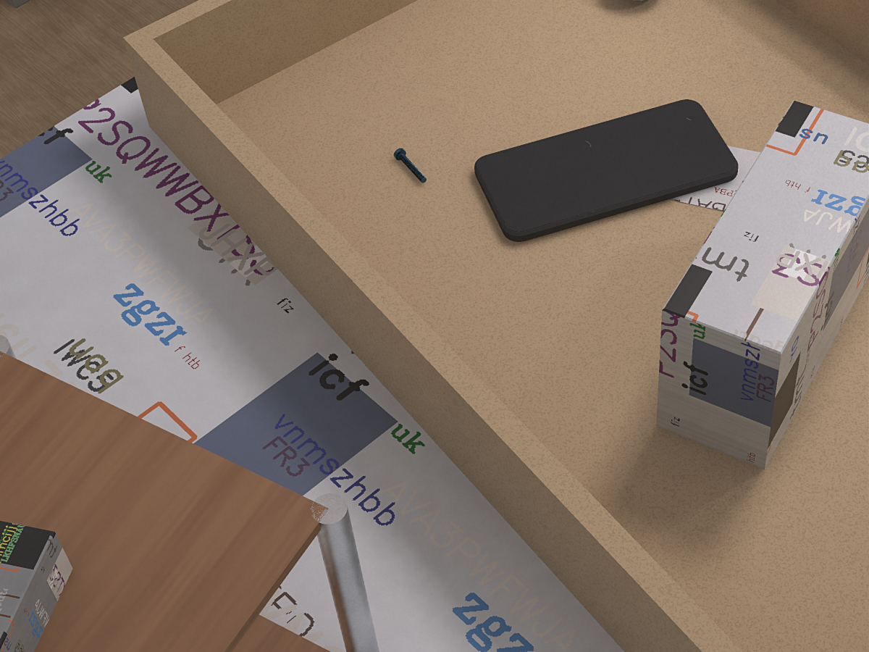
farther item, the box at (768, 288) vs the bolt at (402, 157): the bolt
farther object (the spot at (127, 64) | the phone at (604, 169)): the spot at (127, 64)
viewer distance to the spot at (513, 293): 91.7 centimeters
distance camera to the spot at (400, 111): 102.2 centimeters
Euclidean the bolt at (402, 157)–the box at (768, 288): 29.1 centimeters
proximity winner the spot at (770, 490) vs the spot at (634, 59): the spot at (770, 490)
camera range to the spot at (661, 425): 84.7 centimeters
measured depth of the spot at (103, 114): 104.7 centimeters
